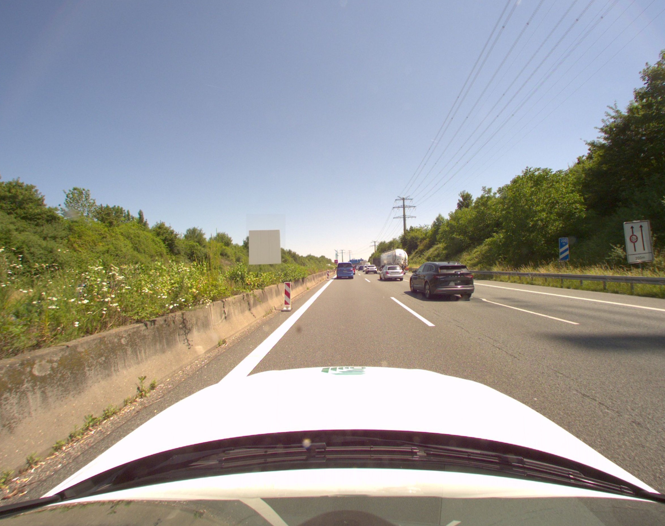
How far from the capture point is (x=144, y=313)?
378 cm

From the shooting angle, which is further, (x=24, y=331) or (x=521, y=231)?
(x=521, y=231)

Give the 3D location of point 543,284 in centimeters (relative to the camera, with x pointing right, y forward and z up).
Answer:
(1341, 1699, -132)

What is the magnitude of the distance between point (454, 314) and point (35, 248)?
103ft

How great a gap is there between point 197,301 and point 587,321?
9.05m

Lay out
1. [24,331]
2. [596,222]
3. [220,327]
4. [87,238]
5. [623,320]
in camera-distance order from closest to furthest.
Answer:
[24,331] → [220,327] → [623,320] → [596,222] → [87,238]

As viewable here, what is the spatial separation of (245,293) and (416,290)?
9.44 metres

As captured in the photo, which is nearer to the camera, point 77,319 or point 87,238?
point 77,319

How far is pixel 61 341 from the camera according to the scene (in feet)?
9.64

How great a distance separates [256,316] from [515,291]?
510 inches

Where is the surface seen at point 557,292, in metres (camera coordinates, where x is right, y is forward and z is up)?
(10.80, 12.80, -1.41)

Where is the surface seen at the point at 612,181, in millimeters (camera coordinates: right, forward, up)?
(22923, 21749, 6615)

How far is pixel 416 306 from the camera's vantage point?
9.69 m

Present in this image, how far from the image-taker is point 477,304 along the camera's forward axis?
994 cm

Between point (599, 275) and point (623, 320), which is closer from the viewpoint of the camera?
point (623, 320)

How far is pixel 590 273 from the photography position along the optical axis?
50.6ft

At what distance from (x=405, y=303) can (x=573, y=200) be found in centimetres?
1979

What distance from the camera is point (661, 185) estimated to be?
16587 mm

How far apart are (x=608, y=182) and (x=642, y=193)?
7.79 metres

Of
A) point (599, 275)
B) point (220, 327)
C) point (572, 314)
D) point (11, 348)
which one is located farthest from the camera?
point (599, 275)

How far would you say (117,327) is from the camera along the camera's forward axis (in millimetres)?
3685

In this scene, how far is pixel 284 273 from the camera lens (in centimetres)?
1244

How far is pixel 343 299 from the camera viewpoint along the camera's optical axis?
12.1 metres
